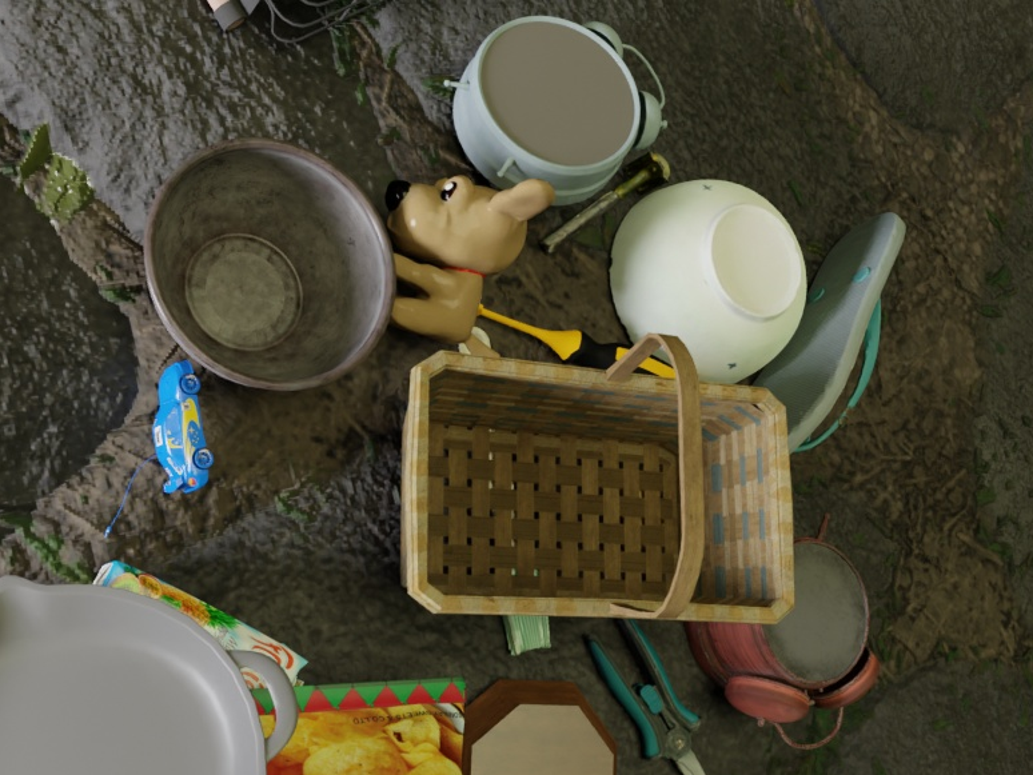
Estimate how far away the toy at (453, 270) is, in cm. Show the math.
Opposite edges: (467, 175), (467, 351)
True size parallel to the image plane ≈ 10.9 cm
Apparent size = 351 − 175 = 176 px
Focal length ≈ 1220 px
Depth = focal length × true size ÷ apparent size = 1220 × 10.9 ÷ 176 = 75.6 cm
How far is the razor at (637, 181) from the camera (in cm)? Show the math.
Opposite edges: (549, 253), (666, 158)
True size parallel to the image plane ≈ 10.5 cm
Apparent size = √((666 − 549)² + (253 − 158)²) = 151 px
Depth = focal length × true size ÷ apparent size = 1220 × 10.5 ÷ 151 = 84.8 cm
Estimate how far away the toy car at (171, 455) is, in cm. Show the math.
Opposite edges: (174, 363), (109, 537)
True size parallel to the image plane ≈ 10.4 cm
Apparent size = √((174 − 109)² + (537 − 363)²) = 186 px
Depth = focal length × true size ÷ apparent size = 1220 × 10.4 ÷ 186 = 68.2 cm
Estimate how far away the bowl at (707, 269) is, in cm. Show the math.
Opposite edges: (707, 179), (707, 382)
True size parallel to the image plane ≈ 14.5 cm
Apparent size = 382 − 179 = 203 px
Depth = focal length × true size ÷ apparent size = 1220 × 14.5 ÷ 203 = 87.1 cm
